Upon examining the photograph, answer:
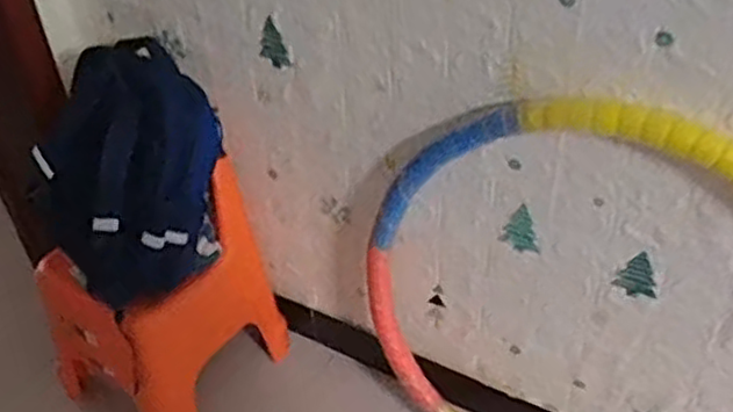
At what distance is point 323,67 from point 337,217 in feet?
1.161

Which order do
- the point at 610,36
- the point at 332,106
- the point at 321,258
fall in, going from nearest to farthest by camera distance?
the point at 610,36 < the point at 332,106 < the point at 321,258

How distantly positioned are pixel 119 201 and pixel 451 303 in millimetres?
688

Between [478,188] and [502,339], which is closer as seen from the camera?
[478,188]

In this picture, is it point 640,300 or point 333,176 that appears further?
point 333,176

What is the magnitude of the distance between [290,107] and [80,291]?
1.836 ft

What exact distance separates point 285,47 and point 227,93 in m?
0.197

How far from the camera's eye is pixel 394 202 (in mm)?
1421

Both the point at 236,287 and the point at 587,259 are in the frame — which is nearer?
the point at 587,259

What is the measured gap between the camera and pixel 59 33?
1.714 meters

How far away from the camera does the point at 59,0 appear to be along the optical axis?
5.450 ft

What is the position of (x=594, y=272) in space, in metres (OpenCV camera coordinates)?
(0.399, 0.118, 1.370)

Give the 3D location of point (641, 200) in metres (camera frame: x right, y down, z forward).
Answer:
(0.432, -0.007, 1.236)

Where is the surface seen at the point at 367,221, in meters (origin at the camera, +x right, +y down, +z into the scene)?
(0.001, 0.034, 1.625)

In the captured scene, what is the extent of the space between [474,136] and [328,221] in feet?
1.632

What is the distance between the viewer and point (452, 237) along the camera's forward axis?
4.940 ft

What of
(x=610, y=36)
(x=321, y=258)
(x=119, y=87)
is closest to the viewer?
(x=610, y=36)

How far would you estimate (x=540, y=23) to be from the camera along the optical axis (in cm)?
114.8

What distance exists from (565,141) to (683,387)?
532mm

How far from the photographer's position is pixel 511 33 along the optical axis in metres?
1.185

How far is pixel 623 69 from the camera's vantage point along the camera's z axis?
112.7cm

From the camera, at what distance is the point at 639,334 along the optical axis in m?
1.391

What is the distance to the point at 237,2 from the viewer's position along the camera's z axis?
1.441 m
